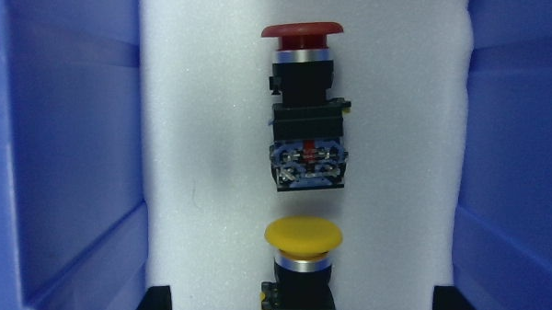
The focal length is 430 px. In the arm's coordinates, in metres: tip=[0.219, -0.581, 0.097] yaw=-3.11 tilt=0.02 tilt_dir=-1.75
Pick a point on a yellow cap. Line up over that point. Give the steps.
Yellow cap: pixel (304, 236)
Going straight down, the gripper lands at: (299, 254)
Offset right in the picture ≈ 0.003 m
Offset up in the picture ≈ 0.006 m
Picture right, in the arm's axes = (cos(yaw), sin(yaw)) = (cos(-3.11), sin(-3.11)) = (-1.000, -0.032)
Picture up, in the arm's axes = (-sin(yaw), cos(yaw)) = (0.032, -1.000)
Move = offset right · picture right + offset up · picture up = 0.003 · (-1.000, -0.032) + 0.006 · (0.032, -1.000) = (-0.003, -0.006) m
Goal = tip + move = (0.219, -0.581) + (-0.003, -0.006) = (0.216, -0.587) m
Distance to move = √((-0.003)² + (-0.006)²) = 0.007 m
Lined up already (within 0.02 m)? 0.007 < 0.02, so yes
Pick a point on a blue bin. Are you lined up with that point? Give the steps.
Blue bin: pixel (64, 213)
Going straight down, the gripper lands at: (299, 254)
Offset right in the picture ≈ -0.085 m
Offset up in the picture ≈ 0.035 m
Picture right, in the arm's axes = (cos(yaw), sin(yaw)) = (cos(-3.11), sin(-3.11)) = (-1.000, -0.032)
Picture up, in the arm's axes = (-sin(yaw), cos(yaw)) = (0.032, -1.000)
Move = offset right · picture right + offset up · picture up = -0.085 · (-1.000, -0.032) + 0.035 · (0.032, -1.000) = (0.086, -0.032) m
Goal = tip + move = (0.219, -0.581) + (0.086, -0.032) = (0.305, -0.613) m
Distance to move = √(0.086² + (-0.032)²) = 0.092 m
Lined up (within 0.02 m)? 0.092 ≥ 0.02, so no
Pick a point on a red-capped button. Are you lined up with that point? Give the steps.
Red-capped button: pixel (295, 36)
Going straight down, the gripper lands at: (299, 254)
Offset right in the picture ≈ 0.000 m
Offset up in the picture ≈ 0.101 m
Picture right, in the arm's axes = (cos(yaw), sin(yaw)) = (cos(-3.11), sin(-3.11)) = (-1.000, -0.032)
Picture up, in the arm's axes = (-sin(yaw), cos(yaw)) = (0.032, -1.000)
Move = offset right · picture right + offset up · picture up = 0.000 · (-1.000, -0.032) + 0.101 · (0.032, -1.000) = (0.003, -0.101) m
Goal = tip + move = (0.219, -0.581) + (0.003, -0.101) = (0.222, -0.682) m
Distance to move = √(0.003² + (-0.101)²) = 0.101 m
Lined up (within 0.02 m)? 0.101 ≥ 0.02, so no
